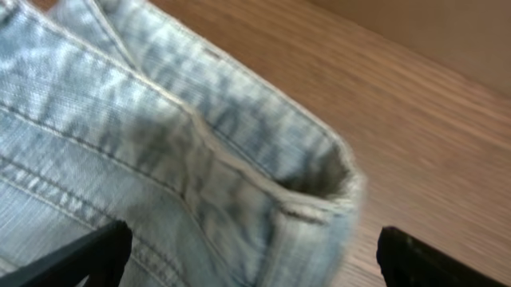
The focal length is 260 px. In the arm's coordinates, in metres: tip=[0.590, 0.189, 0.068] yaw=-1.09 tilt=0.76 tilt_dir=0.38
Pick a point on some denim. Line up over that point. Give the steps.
Denim: at (155, 140)
Spot straight below the gripper: (244, 231)
Error right in the picture ≈ -0.061 m
Error up in the picture ≈ 0.057 m
Picture right, in the arm's axes = (cos(yaw), sin(yaw)) = (cos(-1.09), sin(-1.09)) = (0.462, -0.887)
Picture up, in the arm's axes = (-sin(yaw), cos(yaw)) = (0.887, 0.462)
Move = error right · picture right + error up · picture up = -0.061 · (0.462, -0.887) + 0.057 · (0.887, 0.462) = (0.022, 0.080) m
Goal = tip + move = (0.590, 0.189) + (0.022, 0.080) = (0.612, 0.269) m
Distance to move = √(0.022² + 0.080²) = 0.083 m
Lined up before moving (within 0.02 m)? 0.083 ≥ 0.02, so no
